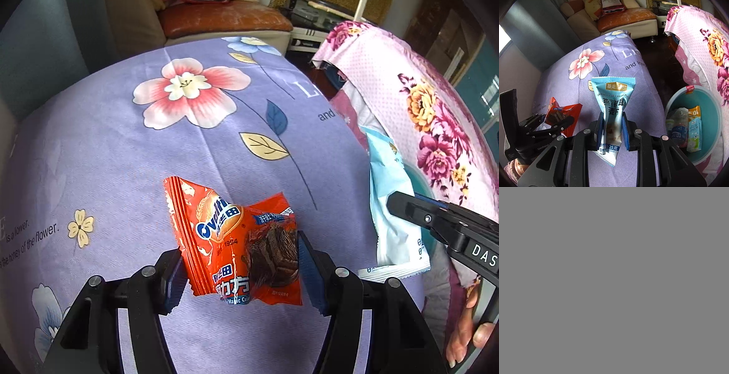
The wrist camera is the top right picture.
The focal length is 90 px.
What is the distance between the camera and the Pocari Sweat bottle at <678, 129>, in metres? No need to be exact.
Depth: 0.21 metres.
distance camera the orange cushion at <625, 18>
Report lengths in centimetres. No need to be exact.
It's roughly 64 centimetres from the lens.
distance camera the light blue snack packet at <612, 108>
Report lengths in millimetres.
Its depth is about 115 millimetres.
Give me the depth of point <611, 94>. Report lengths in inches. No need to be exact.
Around 5 inches.
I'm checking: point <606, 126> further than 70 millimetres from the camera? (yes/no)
Yes
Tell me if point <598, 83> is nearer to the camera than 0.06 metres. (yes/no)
No
